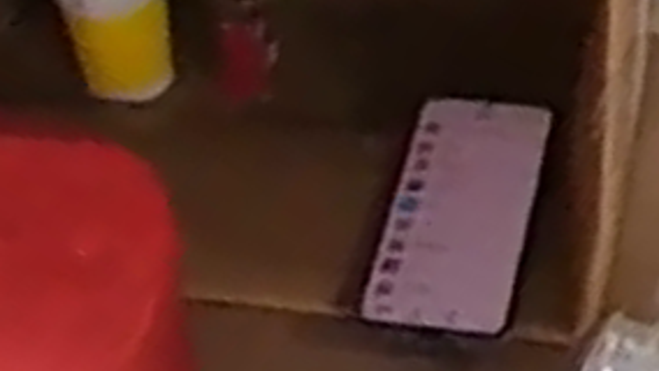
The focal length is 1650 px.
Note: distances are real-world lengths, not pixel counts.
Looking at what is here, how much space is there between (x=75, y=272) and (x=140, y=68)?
29.4 cm

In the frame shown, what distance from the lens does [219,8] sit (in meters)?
0.95

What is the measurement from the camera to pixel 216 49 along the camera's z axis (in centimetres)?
95.2

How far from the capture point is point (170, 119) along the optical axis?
3.143 feet

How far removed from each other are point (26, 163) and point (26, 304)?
0.13m

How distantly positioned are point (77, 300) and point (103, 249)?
3.8cm

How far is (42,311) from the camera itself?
0.65m

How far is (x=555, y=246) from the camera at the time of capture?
2.552 ft

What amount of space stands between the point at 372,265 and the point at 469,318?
56mm

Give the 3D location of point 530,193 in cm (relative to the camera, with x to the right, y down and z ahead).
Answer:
(10.4, 0.4, 85.1)

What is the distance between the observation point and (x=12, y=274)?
0.68 meters

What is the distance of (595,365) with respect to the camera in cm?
70.6

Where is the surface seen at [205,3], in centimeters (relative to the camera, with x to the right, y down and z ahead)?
(-7.3, -10.7, 96.7)

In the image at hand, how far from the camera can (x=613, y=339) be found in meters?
0.72

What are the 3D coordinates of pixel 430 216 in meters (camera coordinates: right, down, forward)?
(0.051, 0.016, 0.838)

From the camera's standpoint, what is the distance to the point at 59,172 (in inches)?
30.17
